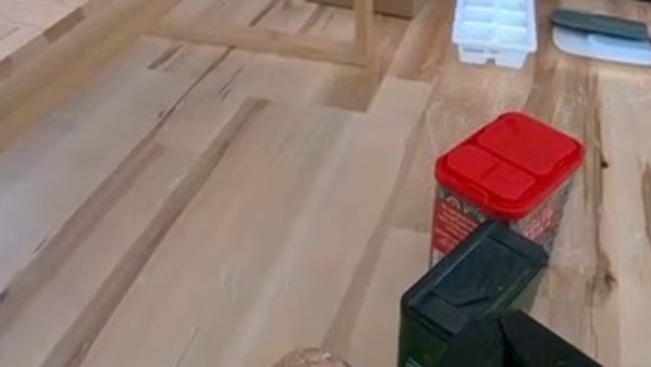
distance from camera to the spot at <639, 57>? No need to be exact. approx. 0.48 meters
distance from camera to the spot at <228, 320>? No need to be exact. approx. 0.30 meters
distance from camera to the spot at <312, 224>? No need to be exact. approx. 0.35 meters
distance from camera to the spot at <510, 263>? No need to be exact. approx. 0.21 meters
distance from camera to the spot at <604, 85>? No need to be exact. approx. 0.46 meters
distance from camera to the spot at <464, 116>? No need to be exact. approx. 0.43 meters
